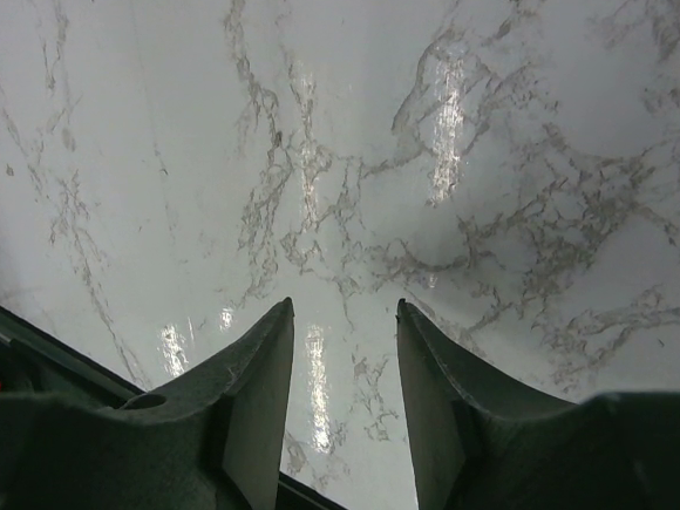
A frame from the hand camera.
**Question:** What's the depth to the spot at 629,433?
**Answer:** roughly 33 millimetres

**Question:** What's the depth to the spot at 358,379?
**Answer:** roughly 194 millimetres

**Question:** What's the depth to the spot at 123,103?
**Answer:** roughly 218 millimetres

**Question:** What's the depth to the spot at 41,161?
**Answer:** roughly 284 millimetres

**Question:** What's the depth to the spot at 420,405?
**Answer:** roughly 100 millimetres

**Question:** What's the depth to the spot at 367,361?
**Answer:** roughly 187 millimetres

